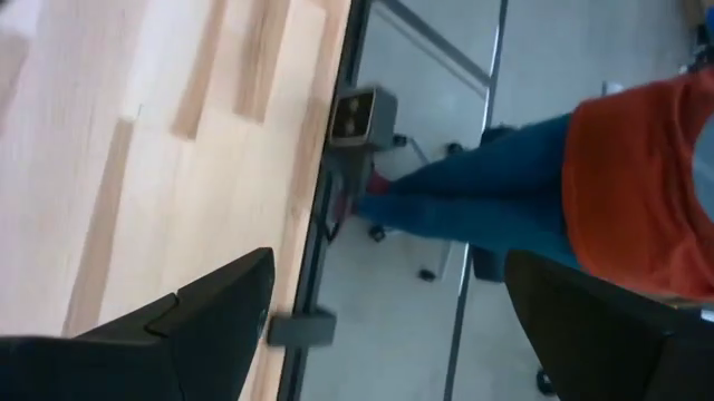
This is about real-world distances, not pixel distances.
distance from the spot at [293, 240] to the spot at [42, 292]? Answer: ~0.145 m
Relative to the camera, is the spot at [251, 369] nearer than the spot at [61, 313]? Return a boolean. Answer: false
Given 0.4 m, is the spot at [42, 292] nearer the camera than that? Return a boolean. Answer: true
Verify: the spot at [293, 240] has smaller depth from the camera than the spot at [30, 153]. Return a boolean. Answer: false
